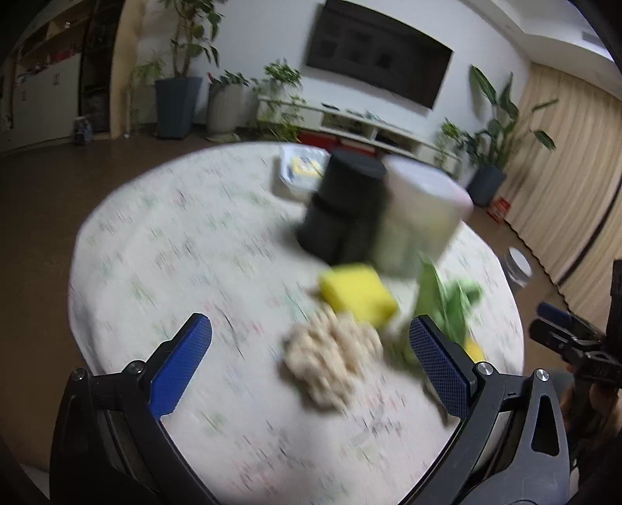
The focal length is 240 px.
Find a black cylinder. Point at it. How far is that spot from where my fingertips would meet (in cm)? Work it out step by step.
Where the fingertips would meet: pixel (308, 311), depth ≈ 13.1 cm
Black cylinder: pixel (342, 206), depth ≈ 24.0 cm
Forward = object depth − fingertip depth = 24.0 − 13.1 = 10.9 cm
Right of the fingertips ≈ 3.4 cm
Down from the fingertips ≈ -7.8 cm
Distance = √(forward² + right² + down²) = √(10.9² + 3.4² + (-7.8)²) = 13.8 cm
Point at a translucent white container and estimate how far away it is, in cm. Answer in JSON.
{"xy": [422, 218], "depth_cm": 23.3}
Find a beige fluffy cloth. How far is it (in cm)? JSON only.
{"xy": [332, 359], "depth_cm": 15.1}
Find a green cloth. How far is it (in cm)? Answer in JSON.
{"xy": [447, 307], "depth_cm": 17.4}
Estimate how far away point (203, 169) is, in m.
0.372
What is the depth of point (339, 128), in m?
1.984
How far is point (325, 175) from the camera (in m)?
0.243
